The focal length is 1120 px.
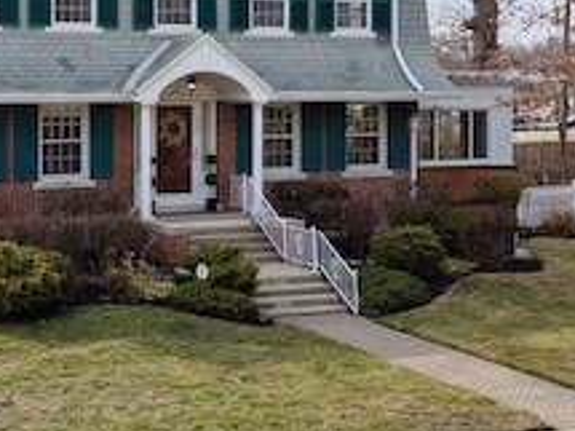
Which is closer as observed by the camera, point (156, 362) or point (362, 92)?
point (156, 362)

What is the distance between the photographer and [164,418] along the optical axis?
1124cm

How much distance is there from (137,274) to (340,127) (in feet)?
22.7

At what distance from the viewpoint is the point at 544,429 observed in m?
12.0

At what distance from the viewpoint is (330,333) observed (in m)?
16.3

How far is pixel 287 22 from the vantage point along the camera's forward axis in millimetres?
22547

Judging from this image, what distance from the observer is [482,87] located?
26158 mm

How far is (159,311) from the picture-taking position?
16.0 metres

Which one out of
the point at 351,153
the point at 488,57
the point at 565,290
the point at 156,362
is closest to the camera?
the point at 156,362

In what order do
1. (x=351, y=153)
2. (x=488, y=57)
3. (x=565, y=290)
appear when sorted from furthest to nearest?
(x=488, y=57) → (x=351, y=153) → (x=565, y=290)

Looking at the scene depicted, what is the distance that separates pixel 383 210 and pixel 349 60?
358 centimetres

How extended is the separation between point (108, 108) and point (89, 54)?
1064 mm

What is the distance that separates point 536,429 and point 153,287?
6.75 meters

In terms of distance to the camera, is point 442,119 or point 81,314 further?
point 442,119

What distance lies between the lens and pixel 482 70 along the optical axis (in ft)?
93.4

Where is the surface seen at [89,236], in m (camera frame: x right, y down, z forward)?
(-3.11, 0.34, 17.40)

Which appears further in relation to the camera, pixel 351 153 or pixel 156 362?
pixel 351 153

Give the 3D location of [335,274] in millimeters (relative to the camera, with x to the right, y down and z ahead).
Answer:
(742, 928, 18381)

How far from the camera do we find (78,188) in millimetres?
20071

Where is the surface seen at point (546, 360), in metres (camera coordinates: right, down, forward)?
(3.22, 1.79, 14.83)

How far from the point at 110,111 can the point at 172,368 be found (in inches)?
318

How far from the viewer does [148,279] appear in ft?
56.2

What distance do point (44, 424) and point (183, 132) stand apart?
1112 cm
